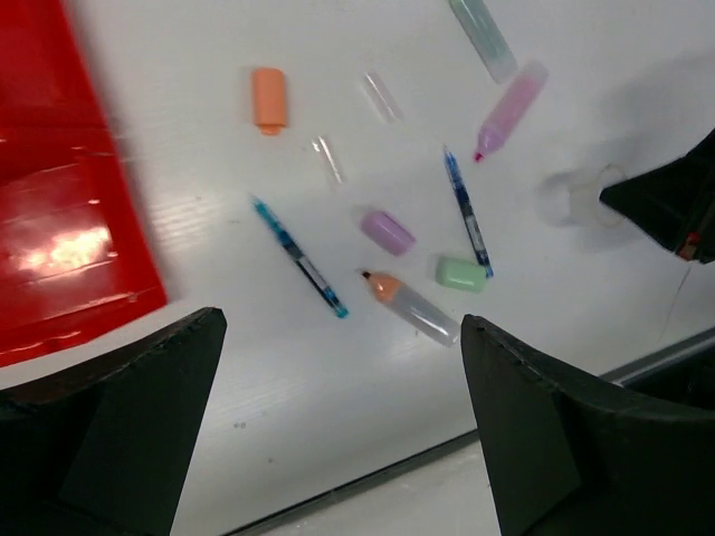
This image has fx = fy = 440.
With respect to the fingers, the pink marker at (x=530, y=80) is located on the right.
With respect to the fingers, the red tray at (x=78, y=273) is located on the left.
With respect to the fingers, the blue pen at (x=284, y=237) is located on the left.
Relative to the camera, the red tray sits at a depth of 0.303 meters.
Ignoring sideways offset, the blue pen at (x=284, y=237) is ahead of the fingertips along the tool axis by 0.153 meters.
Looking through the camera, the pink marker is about 0.386 meters away.
